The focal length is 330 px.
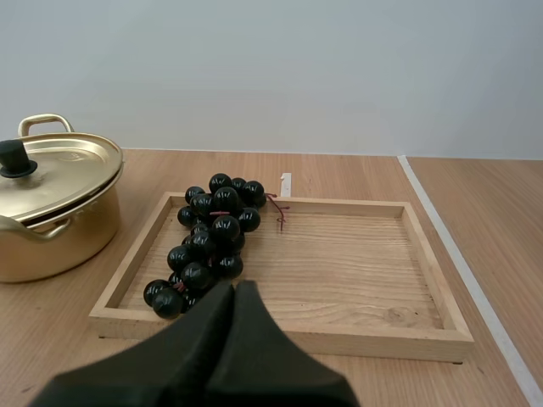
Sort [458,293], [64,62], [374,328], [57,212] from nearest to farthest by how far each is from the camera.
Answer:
[374,328], [57,212], [458,293], [64,62]

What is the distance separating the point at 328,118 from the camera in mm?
448

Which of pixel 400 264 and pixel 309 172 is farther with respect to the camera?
pixel 309 172

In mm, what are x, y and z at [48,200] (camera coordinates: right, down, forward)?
(-178, -5, 258)

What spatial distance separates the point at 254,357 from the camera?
6.3 cm

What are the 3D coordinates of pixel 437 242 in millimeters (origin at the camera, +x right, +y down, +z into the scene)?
(163, 36, 325)

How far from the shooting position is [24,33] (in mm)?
405

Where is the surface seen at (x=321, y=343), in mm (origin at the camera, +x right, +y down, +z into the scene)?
(33, 94, 224)

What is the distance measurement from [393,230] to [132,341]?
0.25m

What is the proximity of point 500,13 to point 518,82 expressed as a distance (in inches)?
3.58

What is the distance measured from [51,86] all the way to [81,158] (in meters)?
0.21

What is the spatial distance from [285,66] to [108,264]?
305 mm

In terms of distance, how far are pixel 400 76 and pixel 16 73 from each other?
1.651 ft

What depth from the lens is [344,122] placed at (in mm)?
451

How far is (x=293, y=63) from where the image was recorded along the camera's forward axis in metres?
0.41

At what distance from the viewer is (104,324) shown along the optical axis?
232 mm

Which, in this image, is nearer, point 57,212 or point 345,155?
point 57,212

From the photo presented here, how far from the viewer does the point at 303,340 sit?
0.22 m

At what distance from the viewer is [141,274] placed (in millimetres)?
280

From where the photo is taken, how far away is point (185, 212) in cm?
31.6

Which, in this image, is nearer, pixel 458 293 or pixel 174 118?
pixel 458 293

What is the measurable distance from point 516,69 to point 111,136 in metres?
0.55

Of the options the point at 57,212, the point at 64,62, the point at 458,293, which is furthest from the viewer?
the point at 64,62
